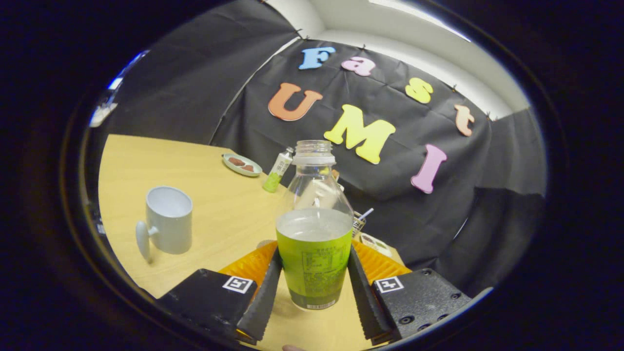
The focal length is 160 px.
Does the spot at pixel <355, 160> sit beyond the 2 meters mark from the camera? No.
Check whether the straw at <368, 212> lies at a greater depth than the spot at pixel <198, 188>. Yes.
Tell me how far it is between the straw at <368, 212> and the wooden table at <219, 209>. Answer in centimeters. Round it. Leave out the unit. 49
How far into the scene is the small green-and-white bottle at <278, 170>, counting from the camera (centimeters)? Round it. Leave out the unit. 59
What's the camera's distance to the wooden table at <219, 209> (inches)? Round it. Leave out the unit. 13
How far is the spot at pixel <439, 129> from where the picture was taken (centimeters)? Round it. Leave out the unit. 68
